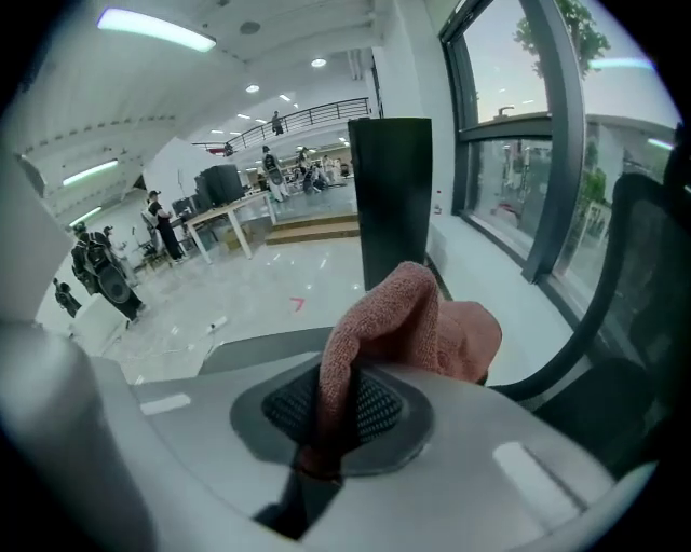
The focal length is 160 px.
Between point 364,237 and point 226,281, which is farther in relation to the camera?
point 226,281

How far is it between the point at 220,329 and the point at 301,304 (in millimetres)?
719

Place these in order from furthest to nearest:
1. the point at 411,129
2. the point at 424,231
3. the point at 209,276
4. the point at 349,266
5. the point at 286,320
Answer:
the point at 209,276 > the point at 349,266 > the point at 286,320 > the point at 424,231 > the point at 411,129

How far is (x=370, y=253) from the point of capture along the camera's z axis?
998mm

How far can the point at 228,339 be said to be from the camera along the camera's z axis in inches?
40.29

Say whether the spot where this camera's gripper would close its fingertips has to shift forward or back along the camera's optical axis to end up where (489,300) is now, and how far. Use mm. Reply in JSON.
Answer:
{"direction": "forward", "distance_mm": 451}

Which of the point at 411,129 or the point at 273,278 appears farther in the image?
the point at 273,278

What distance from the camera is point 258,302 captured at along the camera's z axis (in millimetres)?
1315

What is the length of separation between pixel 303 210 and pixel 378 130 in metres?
2.49

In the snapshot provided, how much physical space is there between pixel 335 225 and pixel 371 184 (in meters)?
1.55

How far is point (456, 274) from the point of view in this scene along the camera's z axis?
0.86 meters

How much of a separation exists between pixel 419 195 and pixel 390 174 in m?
0.19

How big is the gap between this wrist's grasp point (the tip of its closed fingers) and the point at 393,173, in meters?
0.85

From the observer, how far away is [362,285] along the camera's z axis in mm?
1292

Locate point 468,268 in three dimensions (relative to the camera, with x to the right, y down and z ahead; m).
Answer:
(0.638, -0.019, 0.712)

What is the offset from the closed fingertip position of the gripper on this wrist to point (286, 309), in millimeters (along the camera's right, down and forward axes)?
(-426, 234, 1093)

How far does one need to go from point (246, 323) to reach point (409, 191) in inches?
55.70

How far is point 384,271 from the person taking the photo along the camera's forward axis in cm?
106.5

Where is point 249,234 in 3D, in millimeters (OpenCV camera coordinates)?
(-1661, -685, 2645)

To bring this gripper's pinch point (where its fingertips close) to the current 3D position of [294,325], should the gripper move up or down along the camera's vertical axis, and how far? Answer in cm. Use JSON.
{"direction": "down", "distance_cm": 31.0}

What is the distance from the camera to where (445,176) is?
1.08 meters

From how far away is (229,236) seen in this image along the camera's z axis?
2400mm

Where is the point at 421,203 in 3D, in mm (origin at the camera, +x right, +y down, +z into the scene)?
(419, -371, 780)

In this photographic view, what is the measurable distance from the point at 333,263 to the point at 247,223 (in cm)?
232.4

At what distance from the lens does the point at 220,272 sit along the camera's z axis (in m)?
1.90

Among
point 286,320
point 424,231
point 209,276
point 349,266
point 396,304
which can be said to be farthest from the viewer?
point 209,276

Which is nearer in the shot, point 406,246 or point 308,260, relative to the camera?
point 406,246
